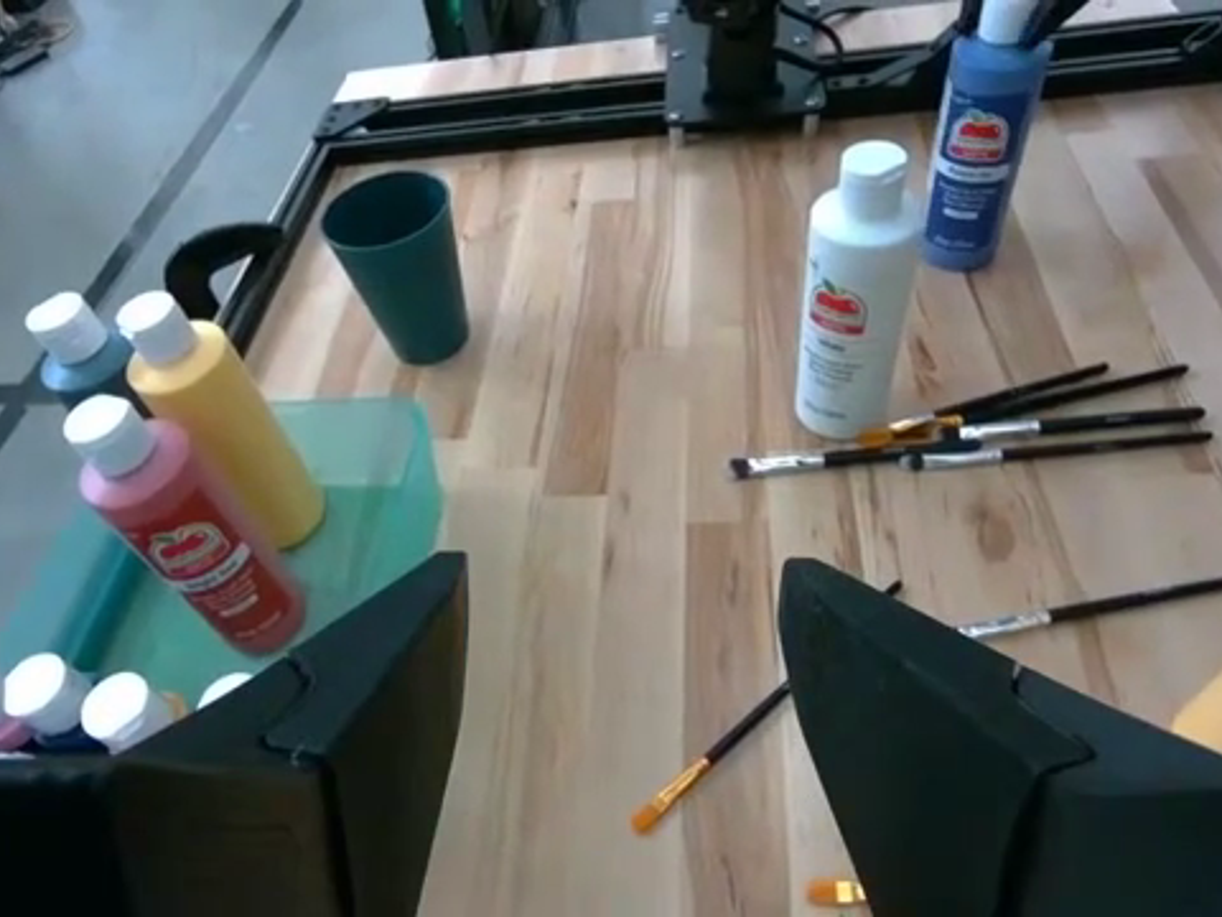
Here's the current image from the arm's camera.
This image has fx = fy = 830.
### Need to know how long the dark cup at (388, 217) is before moving on. Use m. No need to be exact. Tell me briefly.
About 0.12 meters, I think.

### Judging by the image, how wide do you think the dark cup at (388, 217) is in m? No need to be exact. Tell me briefly.
0.07 meters or so.

### depth of the yellow-orange bottle at (189, 380)
Use m. No need to be exact. Answer in a sentence.
It's roughly 0.38 meters from the lens.

### How far is the dark cup at (388, 217) located from the red bottle at (151, 487) in m? No need to be exact. Answer in a sentence.
I get 0.27 meters.

### Please report the distance between the lens and the red bottle at (151, 487). Use m. No need to be exact. Answer in a sentence.
Its depth is about 0.33 meters.

### Along the viewing direction, how far away is the dark cup at (388, 217) in m? No need to be exact. Tell me briefly.
Looks like 0.54 meters.

